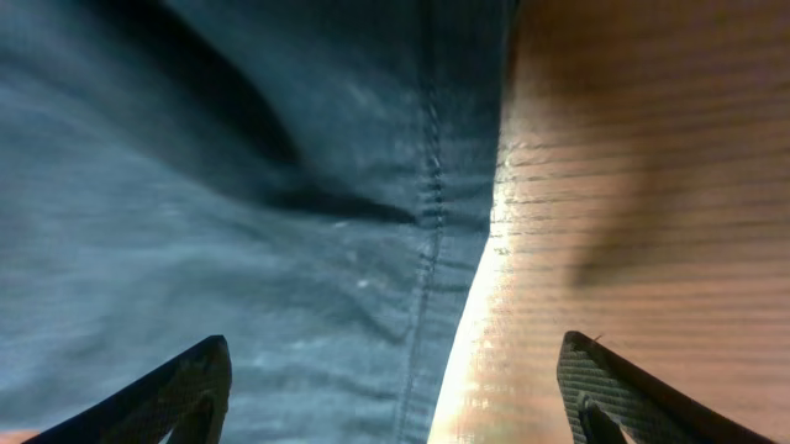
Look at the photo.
Q1. Does the TCP fall short of the cloth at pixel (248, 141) after 6.3 centimeters along its heading? Yes or no?
A1. No.

Q2. sideways and vertical correction to aim the gripper at the cloth? A rough figure will do.
A2. 4 centimeters left and 5 centimeters up.

